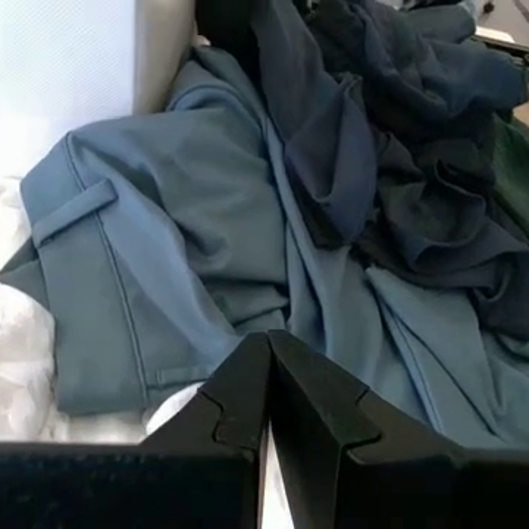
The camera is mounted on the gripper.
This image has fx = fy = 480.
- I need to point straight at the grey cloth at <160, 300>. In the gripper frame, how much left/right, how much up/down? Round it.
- 0.04 m to the left, 0.04 m down
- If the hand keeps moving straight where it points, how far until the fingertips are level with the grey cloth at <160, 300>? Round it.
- 0.12 m
